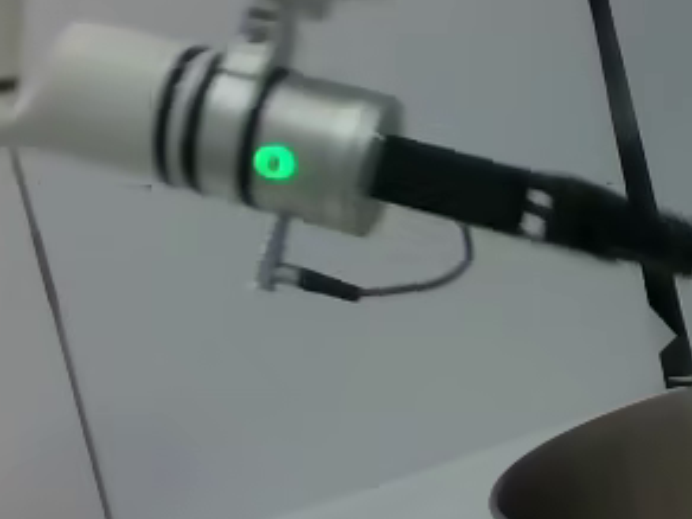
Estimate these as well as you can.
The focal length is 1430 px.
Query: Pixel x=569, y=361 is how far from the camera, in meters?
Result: about 0.99 meters
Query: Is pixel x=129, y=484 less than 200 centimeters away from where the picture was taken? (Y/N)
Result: Y
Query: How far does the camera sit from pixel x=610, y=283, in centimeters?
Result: about 100 centimeters
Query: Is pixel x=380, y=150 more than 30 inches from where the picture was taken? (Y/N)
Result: N
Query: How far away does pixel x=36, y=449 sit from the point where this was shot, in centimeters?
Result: about 87 centimeters
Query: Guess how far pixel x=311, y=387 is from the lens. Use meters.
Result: about 0.93 meters
